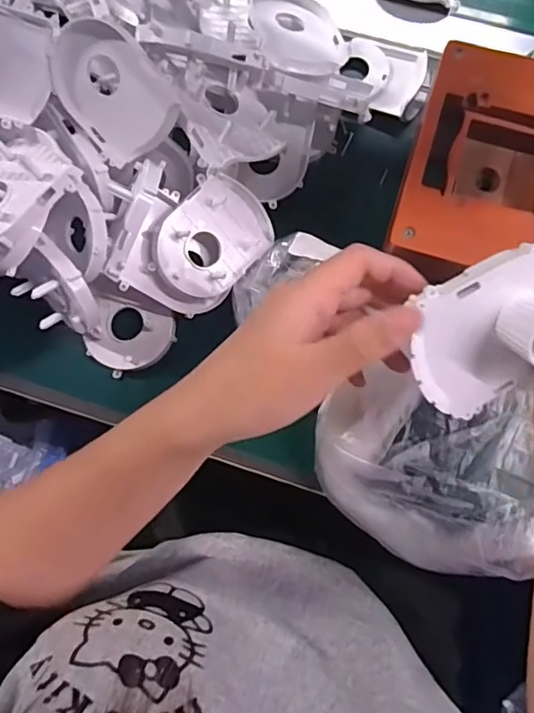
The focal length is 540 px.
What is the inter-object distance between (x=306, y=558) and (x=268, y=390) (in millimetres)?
219

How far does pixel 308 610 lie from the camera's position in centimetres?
36.5

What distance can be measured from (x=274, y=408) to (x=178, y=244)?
0.514ft

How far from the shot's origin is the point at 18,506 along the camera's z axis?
30.7 centimetres

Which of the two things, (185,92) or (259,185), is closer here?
(185,92)

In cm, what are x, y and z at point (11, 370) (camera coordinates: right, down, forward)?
(-18.4, 0.9, 39.3)

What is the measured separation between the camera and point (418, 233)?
32.1 centimetres

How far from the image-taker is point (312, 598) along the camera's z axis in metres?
0.377

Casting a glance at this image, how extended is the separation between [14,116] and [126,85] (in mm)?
73

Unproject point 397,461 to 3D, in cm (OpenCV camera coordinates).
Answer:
(8.5, 6.7, 35.4)

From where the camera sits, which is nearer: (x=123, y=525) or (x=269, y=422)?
(x=269, y=422)

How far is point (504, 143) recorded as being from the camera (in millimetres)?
348

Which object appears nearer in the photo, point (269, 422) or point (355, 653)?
point (269, 422)

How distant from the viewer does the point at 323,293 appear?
0.246 m

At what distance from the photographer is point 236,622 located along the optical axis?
12.23 inches

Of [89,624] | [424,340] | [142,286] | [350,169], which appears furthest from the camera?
[350,169]

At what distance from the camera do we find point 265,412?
25.1 cm

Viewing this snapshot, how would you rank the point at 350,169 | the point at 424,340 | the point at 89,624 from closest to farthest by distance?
the point at 424,340
the point at 89,624
the point at 350,169

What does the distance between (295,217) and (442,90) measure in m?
0.128

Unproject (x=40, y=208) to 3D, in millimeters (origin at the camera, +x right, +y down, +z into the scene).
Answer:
(-136, -90, 319)

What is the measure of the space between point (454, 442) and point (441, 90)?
0.233 metres

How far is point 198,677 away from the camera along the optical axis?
25.8 cm

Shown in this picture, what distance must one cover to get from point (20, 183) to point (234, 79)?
0.154 metres
